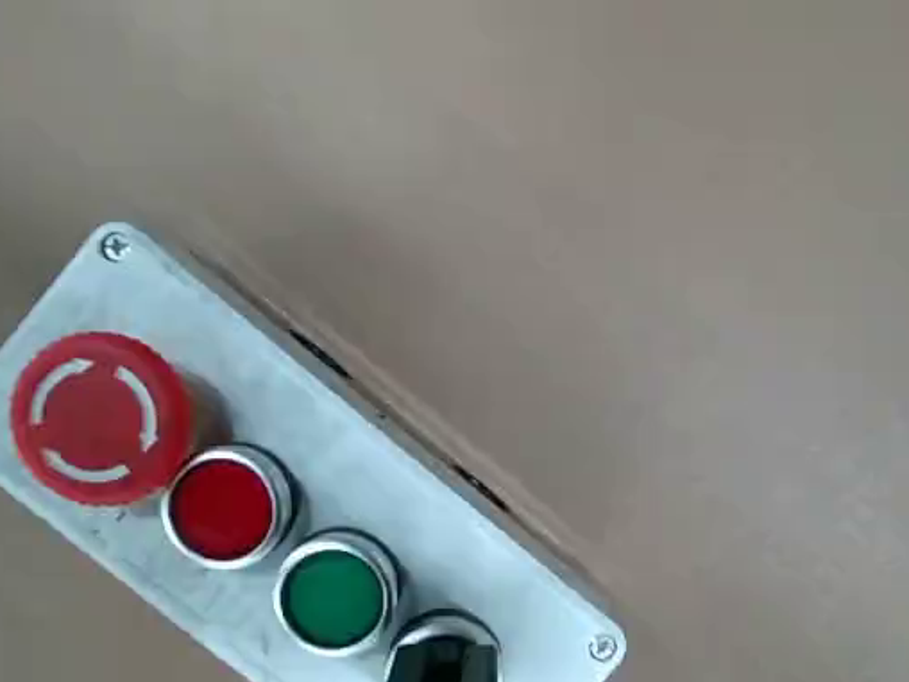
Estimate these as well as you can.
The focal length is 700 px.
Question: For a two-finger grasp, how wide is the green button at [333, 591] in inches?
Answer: 1 in

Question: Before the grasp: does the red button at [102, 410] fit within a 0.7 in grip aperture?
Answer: no

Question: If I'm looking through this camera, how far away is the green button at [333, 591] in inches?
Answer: 6 in

